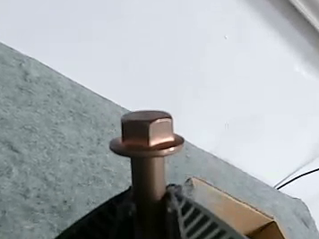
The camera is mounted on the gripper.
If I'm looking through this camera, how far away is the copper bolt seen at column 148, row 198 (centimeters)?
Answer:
11.3 cm.
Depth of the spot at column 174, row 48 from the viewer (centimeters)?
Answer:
Close to 51.9 cm.
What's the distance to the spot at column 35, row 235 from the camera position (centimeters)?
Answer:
It's roughly 27.6 cm from the lens.
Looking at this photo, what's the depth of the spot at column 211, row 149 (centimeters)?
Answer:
That's 64.6 cm.
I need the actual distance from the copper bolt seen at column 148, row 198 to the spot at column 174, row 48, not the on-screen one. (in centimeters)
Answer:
Around 42.2 cm, point to point.
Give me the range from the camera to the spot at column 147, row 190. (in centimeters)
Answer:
Depth: 11.2 cm.
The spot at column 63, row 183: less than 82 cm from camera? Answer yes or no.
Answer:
yes
